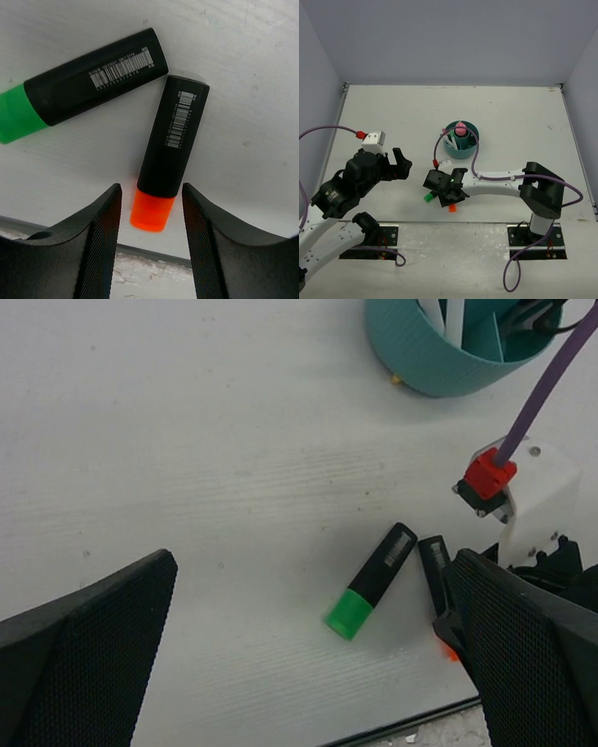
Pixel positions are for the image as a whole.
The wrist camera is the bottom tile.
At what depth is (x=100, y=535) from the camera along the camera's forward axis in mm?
339

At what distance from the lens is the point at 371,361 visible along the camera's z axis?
0.410 m

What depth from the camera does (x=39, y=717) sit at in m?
0.086

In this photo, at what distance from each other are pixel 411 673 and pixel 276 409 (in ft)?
0.807

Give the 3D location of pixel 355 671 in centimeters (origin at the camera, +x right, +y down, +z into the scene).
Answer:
(4.5, 11.8, 37.2)

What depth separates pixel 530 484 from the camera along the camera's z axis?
0.238 meters

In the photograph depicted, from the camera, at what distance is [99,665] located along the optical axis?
0.349 feet

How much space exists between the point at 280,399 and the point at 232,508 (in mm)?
100

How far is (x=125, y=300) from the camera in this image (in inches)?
14.28

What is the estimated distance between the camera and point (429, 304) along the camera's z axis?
315mm

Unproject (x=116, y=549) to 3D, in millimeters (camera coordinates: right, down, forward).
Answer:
(-129, 19, 340)

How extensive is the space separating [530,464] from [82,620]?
0.227 m

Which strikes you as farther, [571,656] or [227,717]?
[227,717]

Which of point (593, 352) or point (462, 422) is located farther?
point (593, 352)

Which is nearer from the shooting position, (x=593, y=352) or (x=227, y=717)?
(x=227, y=717)

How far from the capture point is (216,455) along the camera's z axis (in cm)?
36.6

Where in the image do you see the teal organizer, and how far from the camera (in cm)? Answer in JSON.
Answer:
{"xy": [423, 350], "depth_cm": 34.4}

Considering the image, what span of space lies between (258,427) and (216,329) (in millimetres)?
88
